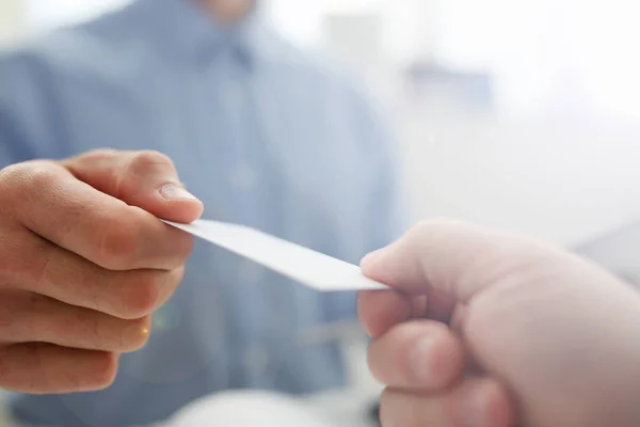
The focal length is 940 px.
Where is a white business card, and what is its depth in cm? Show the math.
Position in the image: (284, 256)
Edge pixels: (166, 222), (386, 288)
Apparent size = sqrt((386 - 166)**2 + (288 - 222)**2) = 230 px
Real size ~ 7.8 cm
Depth = focal length * real size / apparent size = 940 * 7.8 / 230 = 31.9 cm
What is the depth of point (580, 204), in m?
0.376
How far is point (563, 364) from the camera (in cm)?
28.3
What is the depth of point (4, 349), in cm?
40.1
